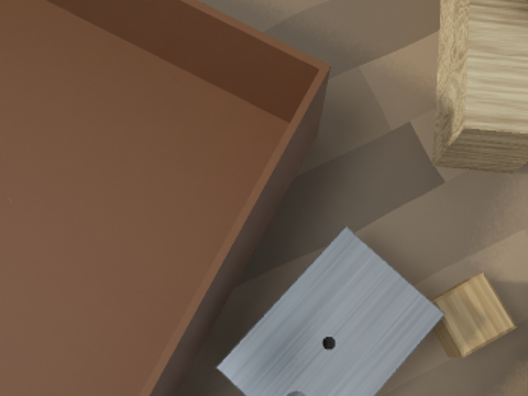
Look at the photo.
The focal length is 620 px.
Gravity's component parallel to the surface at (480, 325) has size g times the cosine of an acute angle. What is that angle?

90 deg.

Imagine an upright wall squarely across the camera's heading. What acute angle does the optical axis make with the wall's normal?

76 deg.

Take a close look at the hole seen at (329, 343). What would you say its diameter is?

0.4 centimetres.

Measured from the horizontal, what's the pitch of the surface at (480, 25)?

0 deg.

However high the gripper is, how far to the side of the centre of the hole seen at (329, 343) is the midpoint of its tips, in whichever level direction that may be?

3.6 centimetres.

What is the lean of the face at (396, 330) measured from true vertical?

90 deg.

